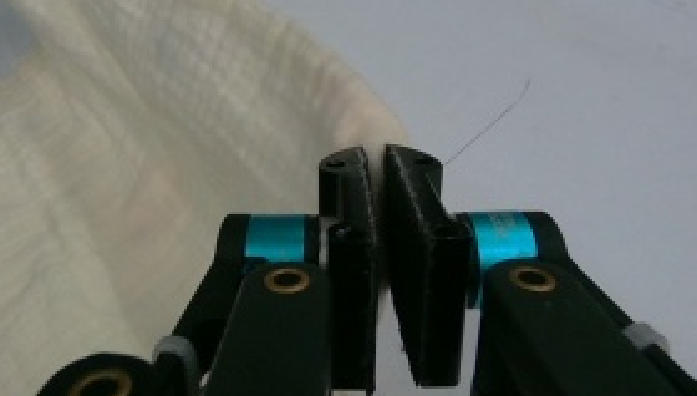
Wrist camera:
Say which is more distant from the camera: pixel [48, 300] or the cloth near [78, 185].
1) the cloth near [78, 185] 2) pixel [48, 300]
1)
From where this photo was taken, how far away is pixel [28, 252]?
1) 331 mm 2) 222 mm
2)
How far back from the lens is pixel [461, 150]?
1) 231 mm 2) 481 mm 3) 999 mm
1)
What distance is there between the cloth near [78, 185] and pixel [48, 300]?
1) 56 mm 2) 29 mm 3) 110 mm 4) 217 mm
1)
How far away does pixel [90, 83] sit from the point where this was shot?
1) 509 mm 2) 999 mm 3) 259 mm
3)
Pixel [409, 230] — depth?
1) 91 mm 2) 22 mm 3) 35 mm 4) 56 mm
1)
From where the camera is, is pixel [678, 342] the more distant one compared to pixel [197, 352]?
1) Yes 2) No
1)
